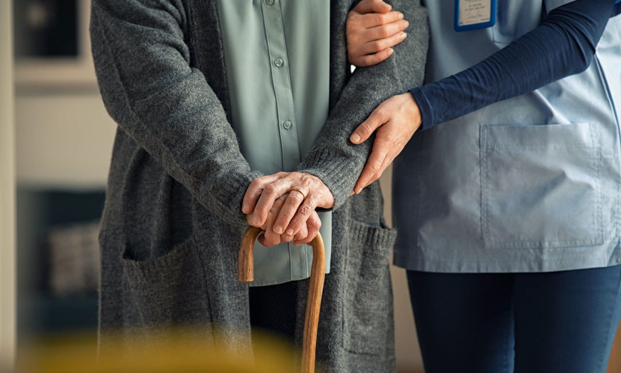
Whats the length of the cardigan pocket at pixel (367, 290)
Probably 17.5cm.
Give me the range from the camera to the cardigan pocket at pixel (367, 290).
About 111.2cm.
